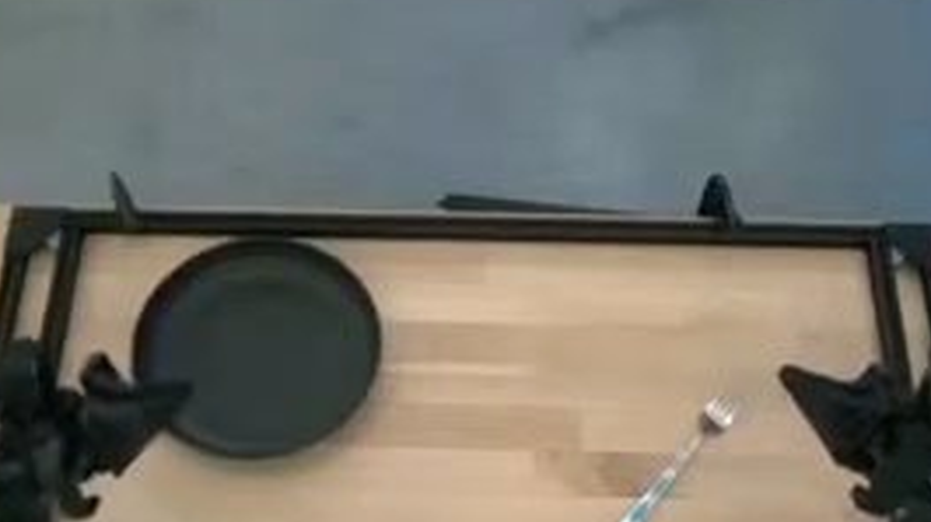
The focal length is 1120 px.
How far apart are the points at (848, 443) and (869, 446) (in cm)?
1.7
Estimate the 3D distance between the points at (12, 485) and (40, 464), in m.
0.092
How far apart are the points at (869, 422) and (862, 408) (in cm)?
1.2
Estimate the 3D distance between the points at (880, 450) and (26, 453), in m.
0.636
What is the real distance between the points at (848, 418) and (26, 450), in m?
0.623
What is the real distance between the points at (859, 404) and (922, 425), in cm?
4.7
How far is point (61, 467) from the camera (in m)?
0.775
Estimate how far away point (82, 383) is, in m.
0.907
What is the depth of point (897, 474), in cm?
77.9
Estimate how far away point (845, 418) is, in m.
0.848
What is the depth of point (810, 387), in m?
0.849
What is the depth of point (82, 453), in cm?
82.1
